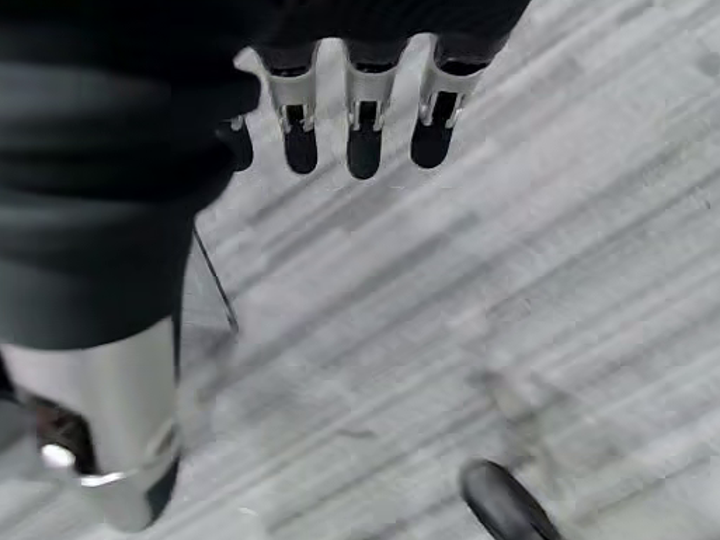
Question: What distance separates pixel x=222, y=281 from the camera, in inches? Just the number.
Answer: 29.9

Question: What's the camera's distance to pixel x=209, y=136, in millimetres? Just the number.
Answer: 59

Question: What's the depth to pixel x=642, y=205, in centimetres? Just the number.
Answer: 60.3

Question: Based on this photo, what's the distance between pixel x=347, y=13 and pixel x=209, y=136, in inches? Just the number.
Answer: 1.2

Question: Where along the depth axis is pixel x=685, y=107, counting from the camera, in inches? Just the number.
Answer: 24.2

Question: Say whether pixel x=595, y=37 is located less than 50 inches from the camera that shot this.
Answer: Yep

